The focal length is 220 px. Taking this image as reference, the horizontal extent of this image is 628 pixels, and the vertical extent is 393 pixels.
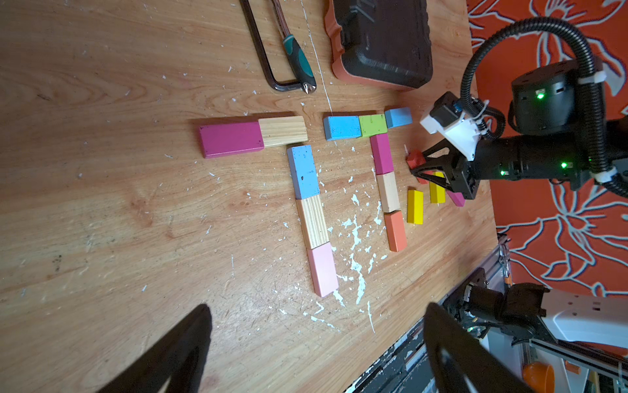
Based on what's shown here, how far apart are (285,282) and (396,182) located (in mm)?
249

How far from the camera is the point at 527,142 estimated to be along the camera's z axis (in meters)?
0.290

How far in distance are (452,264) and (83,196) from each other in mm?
596

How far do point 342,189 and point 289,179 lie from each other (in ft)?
0.286

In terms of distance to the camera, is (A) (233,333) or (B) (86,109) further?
(A) (233,333)

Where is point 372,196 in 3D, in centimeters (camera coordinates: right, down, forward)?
(9.0, 1.0, 35.7)

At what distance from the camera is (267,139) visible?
248 millimetres

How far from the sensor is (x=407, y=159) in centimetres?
41.1

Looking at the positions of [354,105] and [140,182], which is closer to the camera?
[140,182]

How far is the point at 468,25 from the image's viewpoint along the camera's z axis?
60.0 centimetres

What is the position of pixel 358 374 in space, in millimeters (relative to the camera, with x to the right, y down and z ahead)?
(61, 254, 323)

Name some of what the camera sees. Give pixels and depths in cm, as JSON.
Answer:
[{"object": "spare blue block", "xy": [397, 116], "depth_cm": 38.5}]

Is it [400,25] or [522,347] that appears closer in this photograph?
[400,25]

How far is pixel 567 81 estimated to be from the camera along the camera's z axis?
0.754 ft

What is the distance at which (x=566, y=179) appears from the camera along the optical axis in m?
0.275

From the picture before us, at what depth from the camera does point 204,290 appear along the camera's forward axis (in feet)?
0.714

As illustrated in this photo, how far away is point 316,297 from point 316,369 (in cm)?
8.6

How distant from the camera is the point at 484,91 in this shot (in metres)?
0.660
